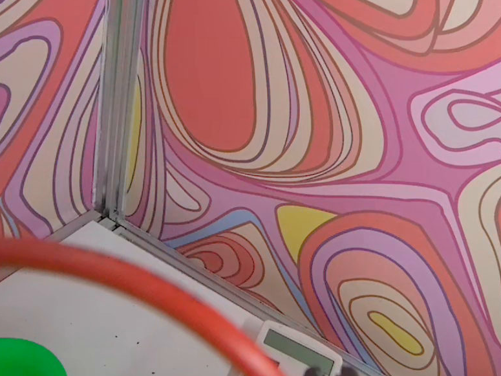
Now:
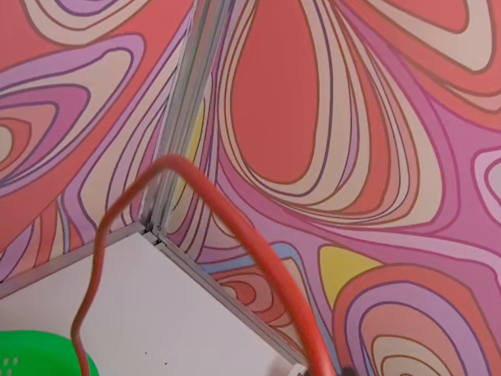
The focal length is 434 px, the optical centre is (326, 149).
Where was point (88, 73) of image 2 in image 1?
[2, 69]
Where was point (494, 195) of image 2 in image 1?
[432, 134]
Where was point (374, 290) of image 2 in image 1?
[333, 240]
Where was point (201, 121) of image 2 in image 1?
[139, 99]
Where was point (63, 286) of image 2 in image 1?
[18, 288]
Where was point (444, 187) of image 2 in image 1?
[385, 133]
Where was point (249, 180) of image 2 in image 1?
[197, 153]
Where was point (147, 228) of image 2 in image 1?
[103, 215]
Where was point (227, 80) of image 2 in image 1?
[158, 54]
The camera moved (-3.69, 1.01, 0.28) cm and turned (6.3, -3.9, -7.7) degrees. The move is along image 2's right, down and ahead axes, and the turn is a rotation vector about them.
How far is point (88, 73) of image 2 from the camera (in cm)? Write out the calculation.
In image 1: (2, 69)
Lens distortion: small, but non-square pixels can throw off triangulation
Estimated depth ≈ 53.2 cm
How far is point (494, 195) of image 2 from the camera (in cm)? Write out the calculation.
In image 1: (432, 134)
Lens distortion: small
With the camera's turn undone = (432, 134) rotated by (-6.3, 3.9, 7.7) degrees = (462, 199)
Parallax in x = 462 - 494 = -32 px
Pixels from centre = 462 - 326 = 136 px
Depth = (focal length * move right - pixels from centre * move ahead) / parallax = (434 * (-3.69) - 136 * 0.28) / (-32) = (-1601.46 - 38.08) / (-32) = -1639.54 / (-32) = 51.2 cm
